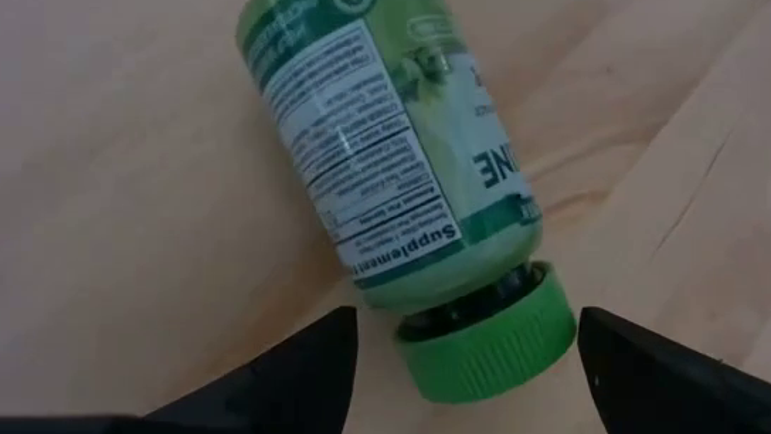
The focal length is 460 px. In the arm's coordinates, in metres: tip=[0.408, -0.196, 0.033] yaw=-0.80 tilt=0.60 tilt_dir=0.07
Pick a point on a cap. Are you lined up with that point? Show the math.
Cap: pixel (489, 335)
Going straight down, the gripper lands at: (474, 329)
Offset right in the picture: about -0.003 m
Offset up in the picture: about 0.000 m
Picture right, in the arm's axes = (cos(yaw), sin(yaw)) = (cos(-0.80), sin(-0.80)) = (0.697, -0.717)
Picture up, in the arm's axes = (-sin(yaw), cos(yaw)) = (0.717, 0.697)
Move = offset right * picture right + offset up * picture up = -0.003 * (0.697, -0.717) + 0.000 * (0.717, 0.697) = (-0.002, 0.002) m
Target = tip + move = (0.408, -0.196) + (-0.002, 0.002) = (0.406, -0.194) m
Distance to move = sqrt((-0.002)^2 + 0.002^2) = 0.003 m
Lined up (within 0.02 m)? 0.003 < 0.02, so yes
